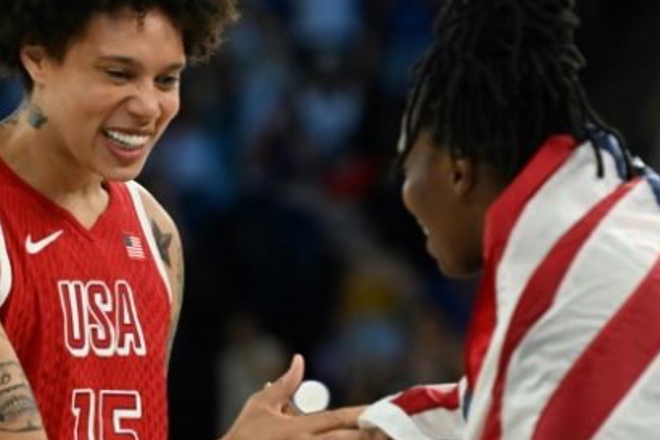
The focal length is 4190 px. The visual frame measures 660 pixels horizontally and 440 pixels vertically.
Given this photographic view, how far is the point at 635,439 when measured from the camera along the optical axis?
650 cm

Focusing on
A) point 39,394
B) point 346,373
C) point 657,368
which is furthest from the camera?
point 346,373

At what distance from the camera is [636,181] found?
702 centimetres

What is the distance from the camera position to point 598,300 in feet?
21.7

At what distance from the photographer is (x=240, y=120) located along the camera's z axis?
2354 cm

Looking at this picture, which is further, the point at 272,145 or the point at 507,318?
the point at 272,145

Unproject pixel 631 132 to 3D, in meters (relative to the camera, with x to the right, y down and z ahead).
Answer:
(1.72, -0.50, 23.95)

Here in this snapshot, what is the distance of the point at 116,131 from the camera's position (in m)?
8.16

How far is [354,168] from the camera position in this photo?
22940mm

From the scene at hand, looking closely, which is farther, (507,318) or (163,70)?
(163,70)

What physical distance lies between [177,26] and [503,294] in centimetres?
179

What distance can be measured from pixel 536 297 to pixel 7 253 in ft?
5.42

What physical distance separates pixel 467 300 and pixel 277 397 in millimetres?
14419

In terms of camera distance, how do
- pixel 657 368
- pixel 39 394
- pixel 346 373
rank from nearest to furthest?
1. pixel 657 368
2. pixel 39 394
3. pixel 346 373

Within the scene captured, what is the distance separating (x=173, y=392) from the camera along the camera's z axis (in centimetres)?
2120

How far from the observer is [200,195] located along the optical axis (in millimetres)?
22691

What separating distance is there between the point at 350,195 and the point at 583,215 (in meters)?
16.1

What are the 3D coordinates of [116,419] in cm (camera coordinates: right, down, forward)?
(-42, 39, 820)

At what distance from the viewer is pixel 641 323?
6.61 m

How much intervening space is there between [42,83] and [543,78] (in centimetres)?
162

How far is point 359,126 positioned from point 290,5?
4.65 feet

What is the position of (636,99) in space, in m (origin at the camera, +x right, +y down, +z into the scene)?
(1.81, -0.71, 24.75)

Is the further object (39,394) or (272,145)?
(272,145)
